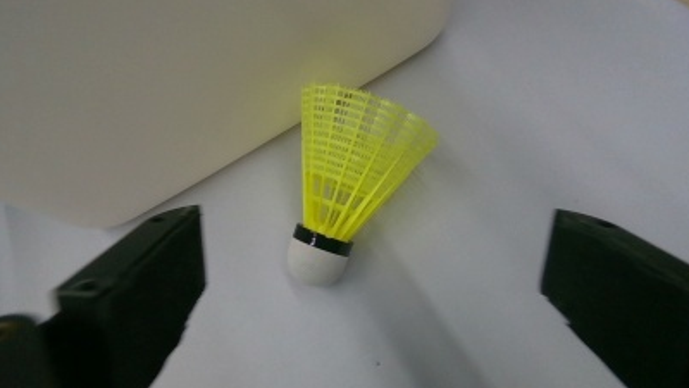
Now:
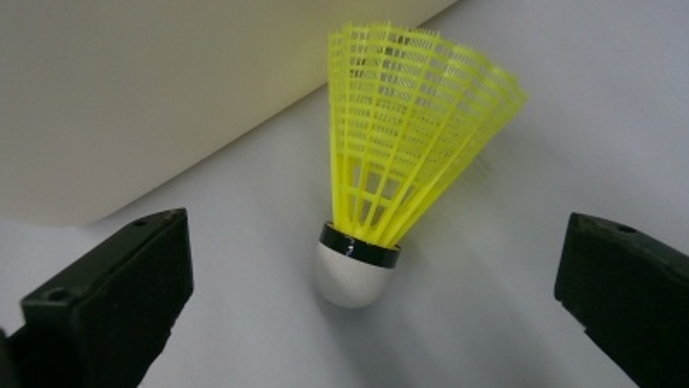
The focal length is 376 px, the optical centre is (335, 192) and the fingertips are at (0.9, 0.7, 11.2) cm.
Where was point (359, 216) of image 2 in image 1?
[321, 216]
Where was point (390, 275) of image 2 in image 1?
[345, 261]
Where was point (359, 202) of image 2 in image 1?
[320, 207]
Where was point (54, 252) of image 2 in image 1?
[82, 250]
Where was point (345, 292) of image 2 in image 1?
[310, 274]
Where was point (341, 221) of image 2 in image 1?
[308, 220]
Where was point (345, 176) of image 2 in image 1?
[311, 188]
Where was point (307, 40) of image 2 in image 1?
[285, 91]
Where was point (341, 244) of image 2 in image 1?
[307, 237]
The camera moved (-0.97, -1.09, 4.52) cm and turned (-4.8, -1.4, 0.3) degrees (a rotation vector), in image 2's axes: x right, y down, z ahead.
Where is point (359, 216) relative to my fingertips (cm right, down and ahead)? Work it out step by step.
Same point in image 1: (321, 216)
Lens distortion: small
With the camera's turn undone = (321, 216) rotated by (4.8, 1.4, -0.3) degrees = (330, 185)
Disparity in y = 185 - 216 = -31 px
Pixels from centre = 185 - 192 = -7 px
Depth = (focal length × move down - pixels from centre × move ahead) / disparity = (376 × (-1.09) - (-7) × 4.52) / (-31) = (-409.84 - (-31.64)) / (-31) = -378.2 / (-31) = 12.2 cm
Right of the camera = (x - centre x) × depth / focal length = (359 - 335) × 12.2 / 376 = 0.8 cm
Down from the camera = (y - centre y) × depth / focal length = (216 - 192) × 12.2 / 376 = 0.8 cm
From the fingertips = (right, down, depth) - fingertips = (0.8, 0.8, 12.2) - (0.9, 0.7, 11.2) = (-0.1, 0.1, 1.0) cm
Between the fingers? maybe
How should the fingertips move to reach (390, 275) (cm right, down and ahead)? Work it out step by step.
Same point in image 1: (345, 261)
Lens distortion: small
With the camera's turn undone = (345, 261) rotated by (4.8, 1.4, -0.3) degrees = (354, 229)
Disparity in y = 229 - 275 = -46 px
Pixels from centre = 229 - 192 = 37 px
Depth = (focal length × move down - pixels from centre × move ahead) / disparity = (376 × (-1.09) - 37 × 4.52) / (-46) = (-409.84 - 167.24) / (-46) = -577.08 / (-46) = 12.5 cm
Right of the camera = (x - centre x) × depth / focal length = (390 - 335) × 12.5 / 376 = 1.8 cm
Down from the camera = (y - centre y) × depth / focal length = (275 - 192) × 12.5 / 376 = 2.8 cm
From the fingertips = (right, down, depth) - fingertips = (1.8, 2.8, 12.5) - (0.9, 0.7, 11.2) = (0.9, 2.1, 1.3) cm
Between the fingers? no
